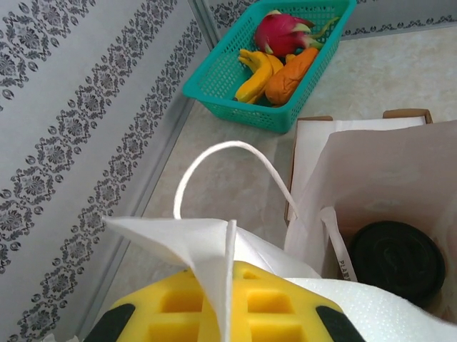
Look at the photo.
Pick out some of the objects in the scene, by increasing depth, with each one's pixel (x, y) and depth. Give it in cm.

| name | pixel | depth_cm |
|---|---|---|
| black round lid | [398, 258] | 28.2 |
| cardboard box | [407, 112] | 46.7 |
| orange sweet potato | [280, 87] | 54.7 |
| yellow banana | [251, 88] | 58.0 |
| pink dragon fruit | [278, 34] | 63.7 |
| yellow banana | [277, 65] | 65.5 |
| teal plastic basket | [215, 83] | 66.8 |

